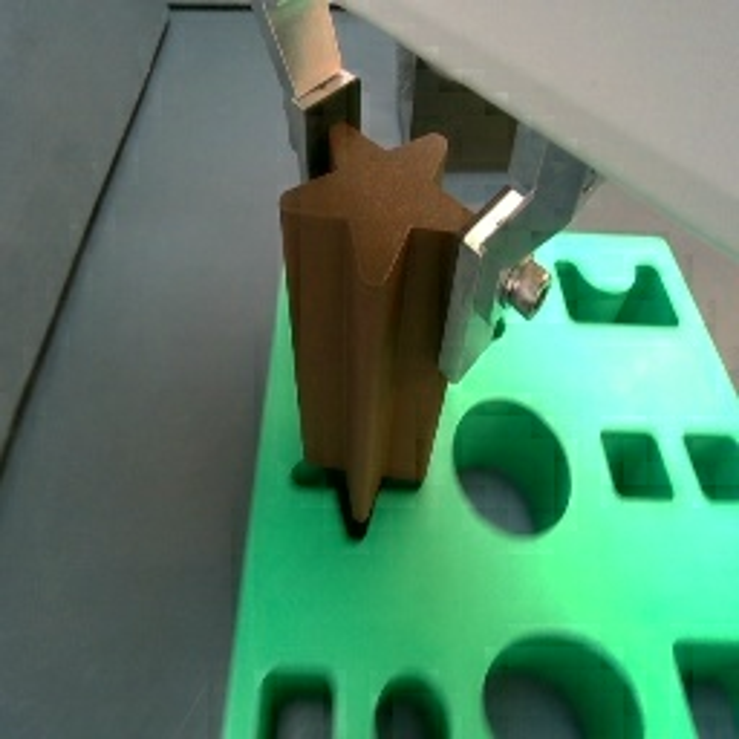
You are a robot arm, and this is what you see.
the surface at (x=373, y=587) distance from lens ... 17.3 cm
the surface at (x=454, y=321) depth from viewpoint ... 12.0 cm
closer: the surface at (x=521, y=350) or the surface at (x=428, y=694) ... the surface at (x=428, y=694)
the surface at (x=154, y=171) depth value ... 37.2 cm
